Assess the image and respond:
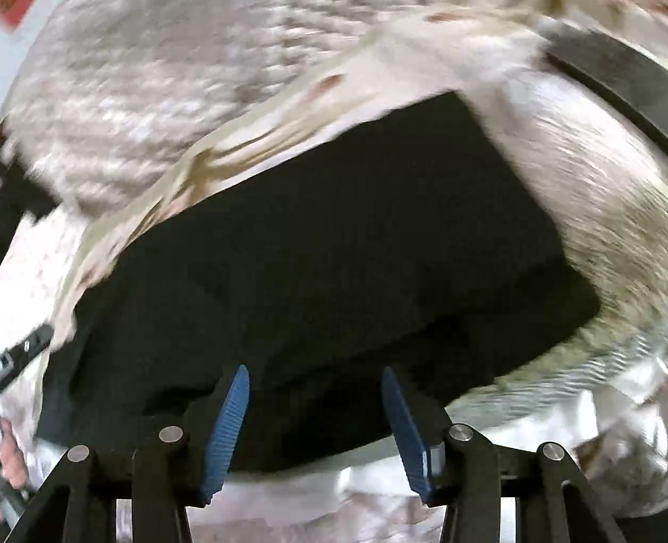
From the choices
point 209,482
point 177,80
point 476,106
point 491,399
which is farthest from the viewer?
point 177,80

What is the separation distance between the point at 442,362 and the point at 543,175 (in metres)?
0.106

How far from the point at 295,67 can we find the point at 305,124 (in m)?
0.223

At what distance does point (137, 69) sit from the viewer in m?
0.421

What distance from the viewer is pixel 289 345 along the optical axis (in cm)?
14.6

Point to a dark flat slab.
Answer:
(645, 96)

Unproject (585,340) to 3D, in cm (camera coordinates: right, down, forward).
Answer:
(9.9, 2.5, 9.8)

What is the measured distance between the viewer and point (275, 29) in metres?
0.385

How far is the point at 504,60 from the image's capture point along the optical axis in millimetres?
189

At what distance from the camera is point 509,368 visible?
0.354 ft

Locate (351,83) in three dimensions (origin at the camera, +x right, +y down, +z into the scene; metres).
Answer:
(0.021, -0.203, 0.313)

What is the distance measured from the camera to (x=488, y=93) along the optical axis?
187mm

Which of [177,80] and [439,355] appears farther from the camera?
[177,80]

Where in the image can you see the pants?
(342, 250)

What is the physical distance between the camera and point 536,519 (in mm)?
46

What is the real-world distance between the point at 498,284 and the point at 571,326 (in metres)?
0.035

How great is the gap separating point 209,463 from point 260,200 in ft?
0.585

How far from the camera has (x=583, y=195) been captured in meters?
0.117

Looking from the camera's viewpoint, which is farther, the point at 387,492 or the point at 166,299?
the point at 166,299
